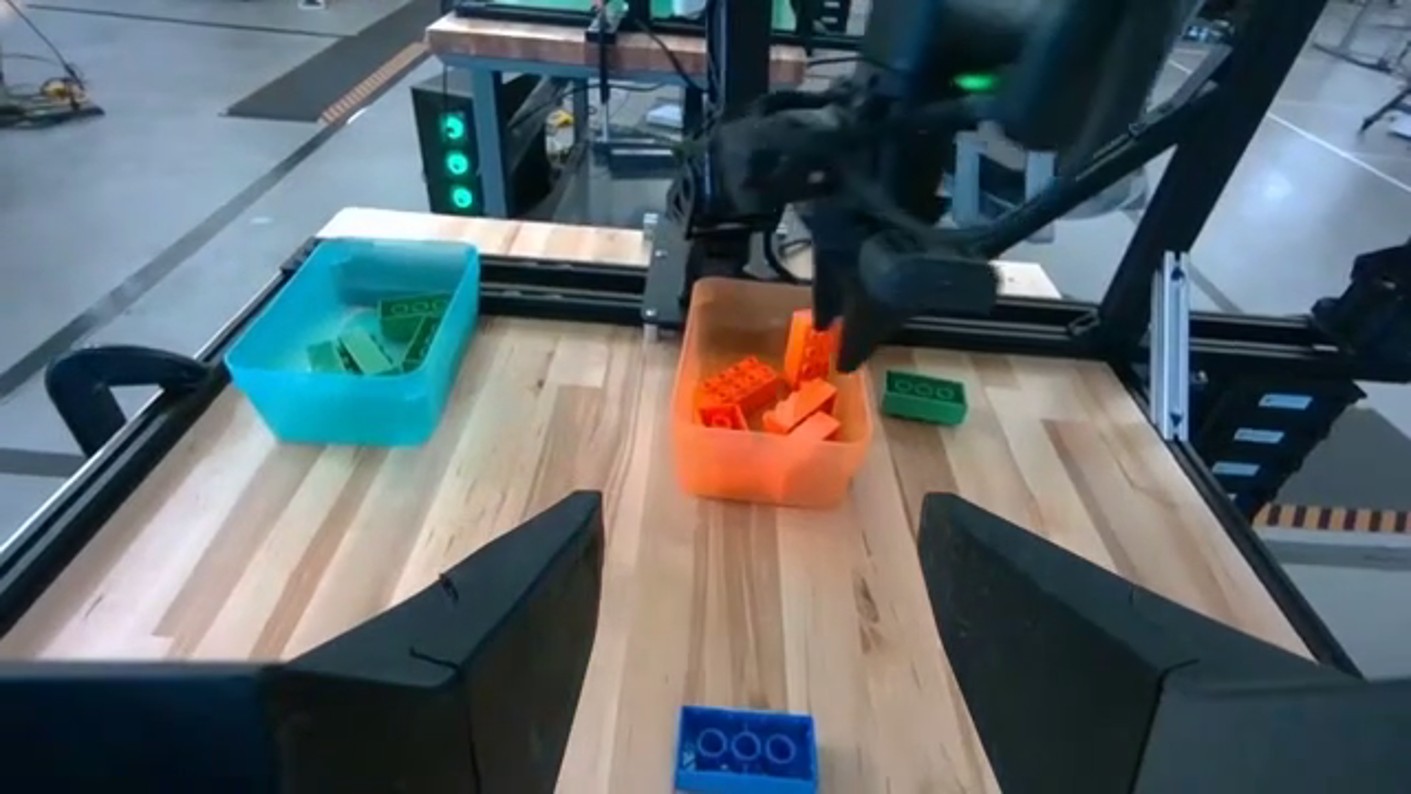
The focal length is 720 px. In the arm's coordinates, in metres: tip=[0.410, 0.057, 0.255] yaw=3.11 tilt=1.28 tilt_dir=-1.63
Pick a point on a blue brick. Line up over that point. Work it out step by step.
Blue brick: at (746, 750)
Going straight down, the gripper lands: below the picture
Error right in the picture ≈ 0.020 m
Error up in the picture ≈ 0.092 m
Picture right, in the arm's axes = (cos(yaw), sin(yaw)) = (cos(3.11), sin(3.11)) = (-1.000, 0.032)
Picture up, in the arm's axes = (-sin(yaw), cos(yaw)) = (-0.032, -1.000)
Move = error right * picture right + error up * picture up = 0.020 * (-1.000, 0.032) + 0.092 * (-0.032, -1.000) = (-0.023, -0.091) m
New position = tip + move = (0.410, 0.057) + (-0.023, -0.091) = (0.387, -0.034) m
Length of the move = sqrt((-0.023)^2 + (-0.091)^2) = 0.094 m
Already lined up (within 0.02 m)? 0.094 >= 0.02, so no
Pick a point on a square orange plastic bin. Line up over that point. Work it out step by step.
Square orange plastic bin: at (752, 464)
Going straight down, the gripper lands: below the picture
Error right in the picture ≈ 0.030 m
Error up in the picture ≈ 0.262 m
Picture right, in the arm's axes = (cos(yaw), sin(yaw)) = (cos(3.11), sin(3.11)) = (-1.000, 0.032)
Picture up, in the arm's axes = (-sin(yaw), cos(yaw)) = (-0.032, -1.000)
Move = error right * picture right + error up * picture up = 0.030 * (-1.000, 0.032) + 0.262 * (-0.032, -1.000) = (-0.038, -0.261) m
New position = tip + move = (0.410, 0.057) + (-0.038, -0.261) = (0.372, -0.204) m
Length of the move = sqrt((-0.038)^2 + (-0.261)^2) = 0.264 m
Already lined up (within 0.02 m)? 0.264 >= 0.02, so no
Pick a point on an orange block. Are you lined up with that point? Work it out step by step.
Orange block: at (810, 400)
Going straight down, the gripper lands: below the picture
Error right in the picture ≈ 0.075 m
Error up in the picture ≈ 0.341 m
Picture right, in the arm's axes = (cos(yaw), sin(yaw)) = (cos(3.11), sin(3.11)) = (-1.000, 0.032)
Picture up, in the arm's axes = (-sin(yaw), cos(yaw)) = (-0.032, -1.000)
Move = error right * picture right + error up * picture up = 0.075 * (-1.000, 0.032) + 0.341 * (-0.032, -1.000) = (-0.086, -0.339) m
New position = tip + move = (0.410, 0.057) + (-0.086, -0.339) = (0.324, -0.282) m
Length of the move = sqrt((-0.086)^2 + (-0.339)^2) = 0.350 m
Lined up (within 0.02 m)? 0.350 >= 0.02, so no
